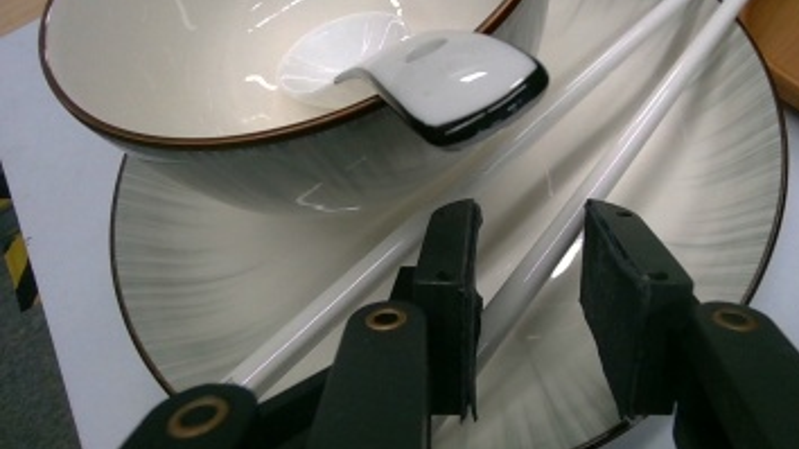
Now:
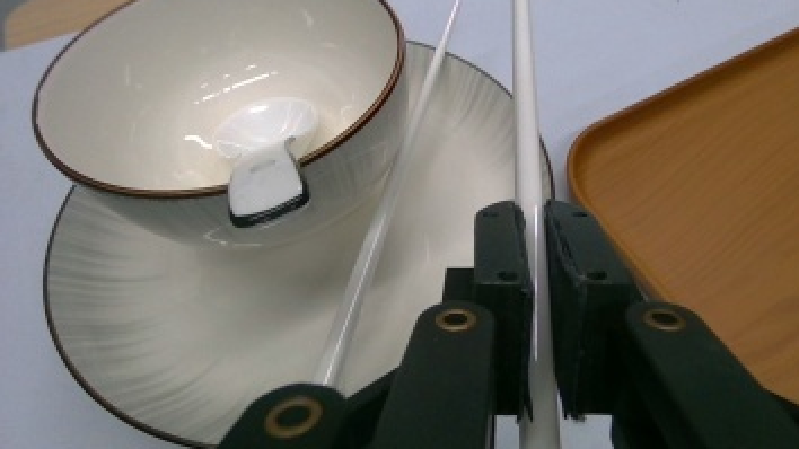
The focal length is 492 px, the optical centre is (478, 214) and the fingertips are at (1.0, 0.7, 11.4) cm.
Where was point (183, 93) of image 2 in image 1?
[232, 19]
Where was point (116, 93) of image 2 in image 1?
[144, 23]
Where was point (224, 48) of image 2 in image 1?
out of view
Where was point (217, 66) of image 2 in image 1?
out of view
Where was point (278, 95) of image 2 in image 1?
[352, 11]
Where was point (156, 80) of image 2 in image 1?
[193, 2]
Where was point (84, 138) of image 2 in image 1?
[112, 82]
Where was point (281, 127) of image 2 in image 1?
[360, 51]
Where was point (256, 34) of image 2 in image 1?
out of view
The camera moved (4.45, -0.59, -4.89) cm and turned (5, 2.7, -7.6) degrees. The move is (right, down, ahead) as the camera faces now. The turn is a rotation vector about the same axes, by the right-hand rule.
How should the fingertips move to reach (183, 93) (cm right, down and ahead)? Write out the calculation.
In image 1: (232, 19)
Lens distortion: small
Without the rotation = (232, 19) rotated by (-5, -2.7, 7.6) degrees = (236, 32)
Disparity in y = 32 - 93 = -61 px
Pixels from centre = 32 - 214 = -182 px
Depth = (focal length * move down - pixels from centre * move ahead) / disparity = (492 * (-0.59) - (-182) * (-4.89)) / (-61) = (-290.28 - 889.98) / (-61) = -1180.26 / (-61) = 19.3 cm
Right of the camera = (x - centre x) * depth / focal length = (183 - 478) * 19.3 / 492 = -11.6 cm
Down from the camera = (y - centre y) * depth / focal length = (93 - 214) * 19.3 / 492 = -4.7 cm
From the fingertips = (right, down, depth) - fingertips = (-11.6, -4.7, 19.3) - (1.0, 0.7, 11.4) = (-12.6, -5.4, 7.9) cm
Would the fingertips close on that exact spot? no
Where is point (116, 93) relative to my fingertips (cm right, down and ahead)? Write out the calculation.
In image 1: (144, 23)
Lens distortion: small
Without the rotation = (144, 23) rotated by (-5, -2.7, 7.6) degrees = (147, 22)
Disparity in y = 22 - 93 = -71 px
Pixels from centre = 22 - 214 = -192 px
Depth = (focal length * move down - pixels from centre * move ahead) / disparity = (492 * (-0.59) - (-192) * (-4.89)) / (-71) = (-290.28 - 938.88) / (-71) = -1229.16 / (-71) = 17.3 cm
Right of the camera ~ -12.9 cm
Down from the camera ~ -4.3 cm
From the fingertips = (right, down, depth) - fingertips = (-12.9, -4.3, 17.3) - (1.0, 0.7, 11.4) = (-13.9, -5.0, 5.9) cm
Would the fingertips close on that exact spot? no
